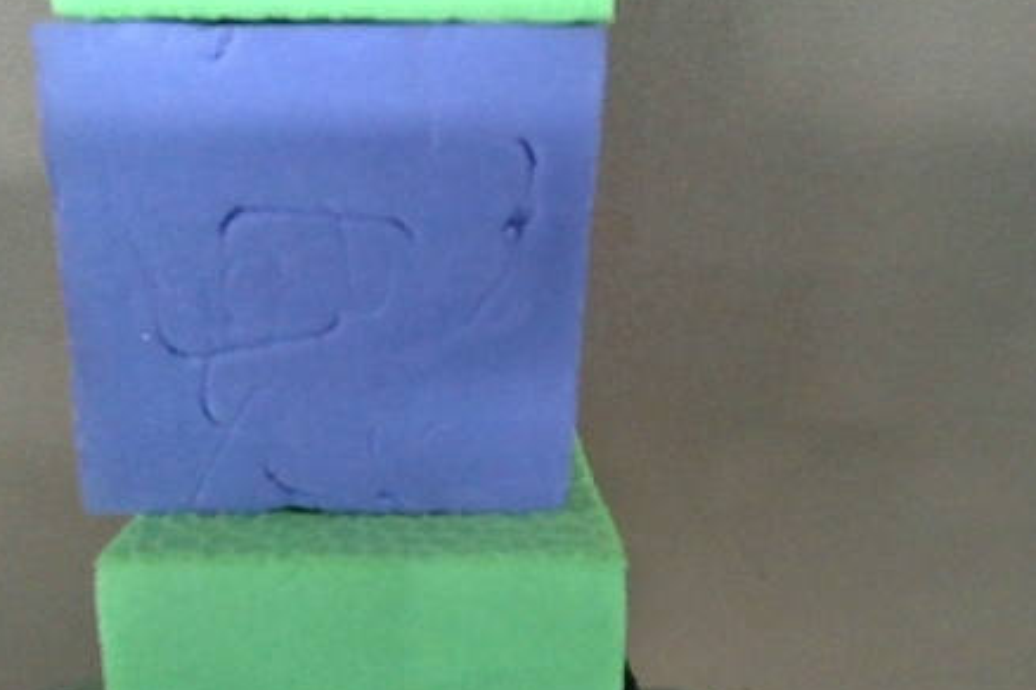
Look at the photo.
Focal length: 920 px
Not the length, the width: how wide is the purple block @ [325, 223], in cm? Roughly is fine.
Roughly 6 cm.
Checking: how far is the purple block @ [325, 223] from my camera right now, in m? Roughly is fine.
It's 0.10 m away.
